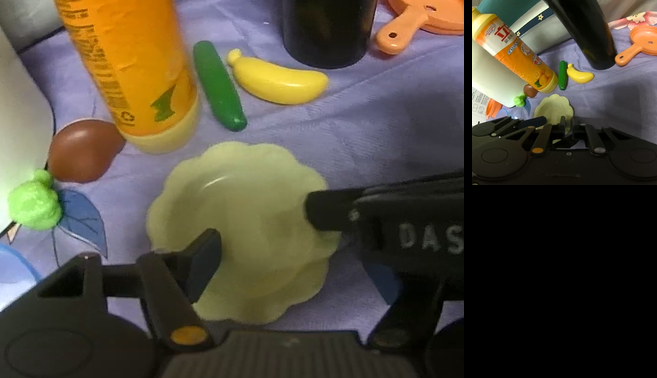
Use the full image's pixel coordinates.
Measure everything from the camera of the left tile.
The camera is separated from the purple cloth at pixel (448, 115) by 0.188 m.
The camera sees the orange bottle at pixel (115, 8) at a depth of 0.114 m.
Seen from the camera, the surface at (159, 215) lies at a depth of 0.176 m.
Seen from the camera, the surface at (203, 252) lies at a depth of 0.126 m.
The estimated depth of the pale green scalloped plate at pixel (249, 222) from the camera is 0.171 m.
